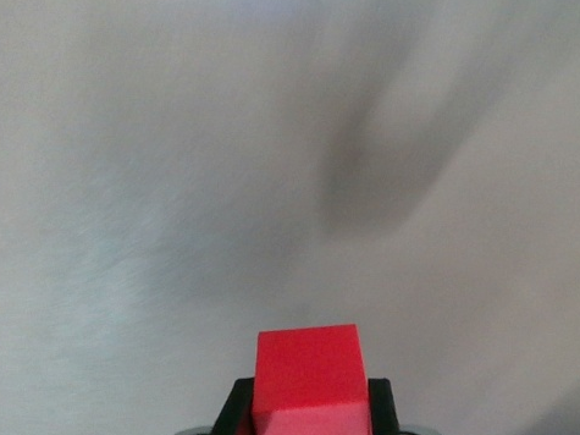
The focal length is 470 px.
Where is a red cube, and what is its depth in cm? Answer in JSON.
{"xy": [311, 408], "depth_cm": 14.0}
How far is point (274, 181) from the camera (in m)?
0.22
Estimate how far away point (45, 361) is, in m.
0.25
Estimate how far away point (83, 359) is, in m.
0.26
